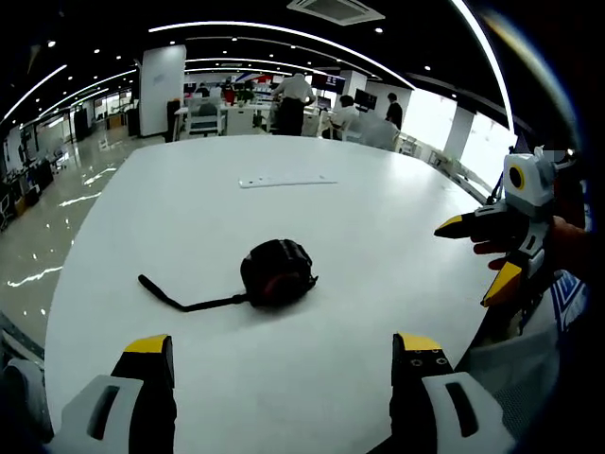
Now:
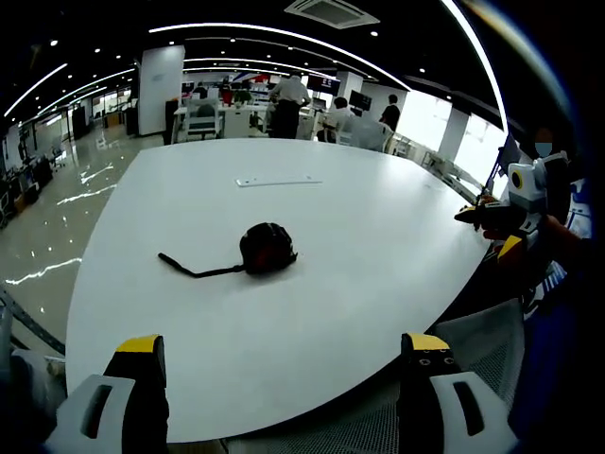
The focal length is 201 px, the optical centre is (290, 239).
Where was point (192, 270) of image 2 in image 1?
[180, 301]
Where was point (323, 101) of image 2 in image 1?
[328, 100]
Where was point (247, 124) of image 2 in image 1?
[250, 123]
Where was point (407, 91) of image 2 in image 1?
[412, 89]
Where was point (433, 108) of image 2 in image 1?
[438, 106]
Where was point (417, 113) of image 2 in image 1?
[422, 111]
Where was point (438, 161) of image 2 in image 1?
[443, 160]
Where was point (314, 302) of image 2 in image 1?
[339, 341]
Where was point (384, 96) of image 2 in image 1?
[385, 95]
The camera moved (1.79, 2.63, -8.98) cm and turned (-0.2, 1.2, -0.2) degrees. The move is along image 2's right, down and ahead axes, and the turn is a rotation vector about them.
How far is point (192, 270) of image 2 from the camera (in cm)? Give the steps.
Match in image 1: (180, 301)
Lens distortion: too large to triangulate
Depth by eye ≈ 32.6 cm
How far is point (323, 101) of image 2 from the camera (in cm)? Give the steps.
Match in image 1: (328, 100)
Lens distortion: too large to triangulate
Depth by eye ≈ 338.0 cm
